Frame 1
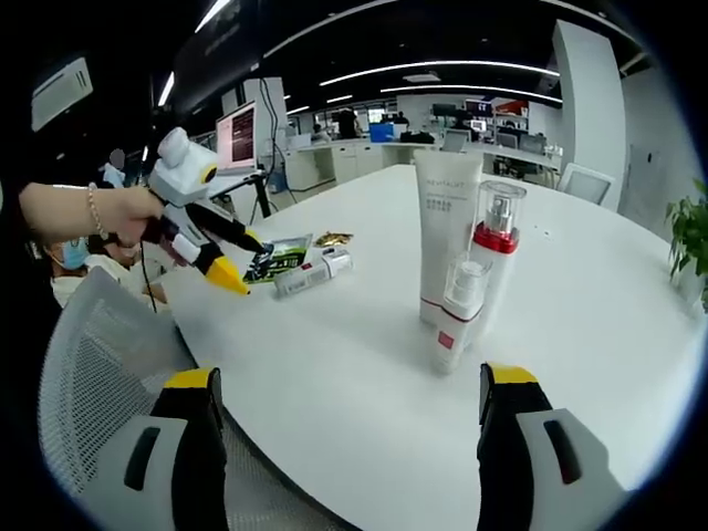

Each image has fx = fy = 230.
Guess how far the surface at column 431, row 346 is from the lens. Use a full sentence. The surface at column 431, row 346 has a depth from the camera of 23.3cm.
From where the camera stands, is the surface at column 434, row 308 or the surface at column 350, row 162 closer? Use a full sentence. Measured from the camera, the closer of the surface at column 434, row 308 and the surface at column 350, row 162 is the surface at column 434, row 308.
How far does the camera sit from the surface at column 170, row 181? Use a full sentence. The surface at column 170, row 181 is at a depth of 18.2cm.
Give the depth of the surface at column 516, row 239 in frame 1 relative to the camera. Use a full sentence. The camera's distance to the surface at column 516, row 239 in frame 1 comes out to 15.4cm.
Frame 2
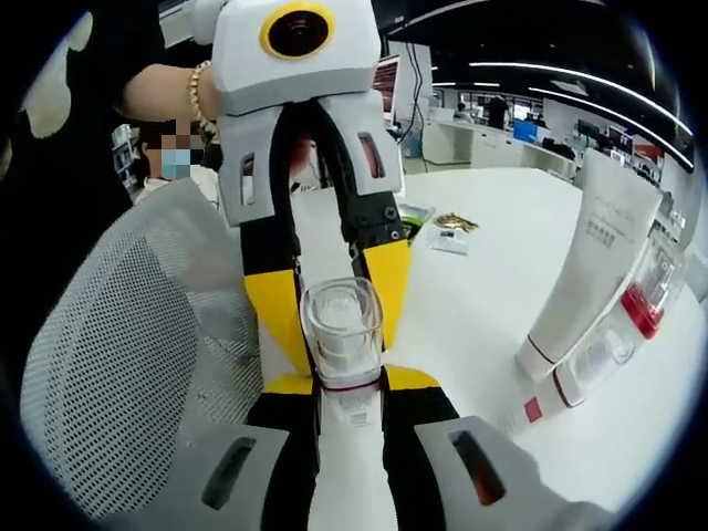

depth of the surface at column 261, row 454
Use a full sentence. Looking through the camera, the surface at column 261, row 454 is about 4.5cm away.
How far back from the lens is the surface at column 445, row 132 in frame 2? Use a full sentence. The depth of the surface at column 445, row 132 in frame 2 is 298.0cm.
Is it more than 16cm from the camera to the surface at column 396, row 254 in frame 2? No
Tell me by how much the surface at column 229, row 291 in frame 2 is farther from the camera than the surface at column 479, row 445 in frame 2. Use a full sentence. Along the depth axis, the surface at column 229, row 291 in frame 2 lies beyond the surface at column 479, row 445 in frame 2 by 23.9cm.
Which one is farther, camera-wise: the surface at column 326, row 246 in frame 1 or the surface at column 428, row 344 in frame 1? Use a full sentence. Out of the surface at column 326, row 246 in frame 1 and the surface at column 428, row 344 in frame 1, the one further from the camera is the surface at column 326, row 246 in frame 1.
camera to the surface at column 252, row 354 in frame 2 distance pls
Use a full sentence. The camera's distance to the surface at column 252, row 354 in frame 2 comes out to 21.4cm.
